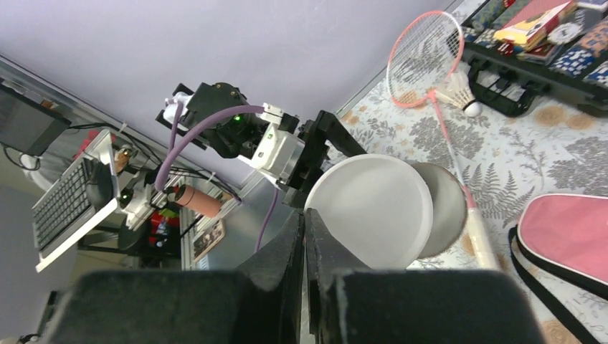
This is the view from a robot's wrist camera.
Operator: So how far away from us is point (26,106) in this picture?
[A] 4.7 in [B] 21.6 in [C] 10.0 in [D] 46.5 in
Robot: [B]
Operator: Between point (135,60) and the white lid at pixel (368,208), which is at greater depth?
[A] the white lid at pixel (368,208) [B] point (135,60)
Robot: [B]
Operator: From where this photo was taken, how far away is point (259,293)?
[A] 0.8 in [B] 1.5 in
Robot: [B]
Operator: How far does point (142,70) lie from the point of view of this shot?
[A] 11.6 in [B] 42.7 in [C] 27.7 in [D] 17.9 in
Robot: [C]
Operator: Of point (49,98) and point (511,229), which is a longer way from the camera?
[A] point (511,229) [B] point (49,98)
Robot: [B]
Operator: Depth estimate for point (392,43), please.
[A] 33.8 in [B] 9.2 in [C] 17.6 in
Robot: [A]
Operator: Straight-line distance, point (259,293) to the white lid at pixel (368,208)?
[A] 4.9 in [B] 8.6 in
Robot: [A]
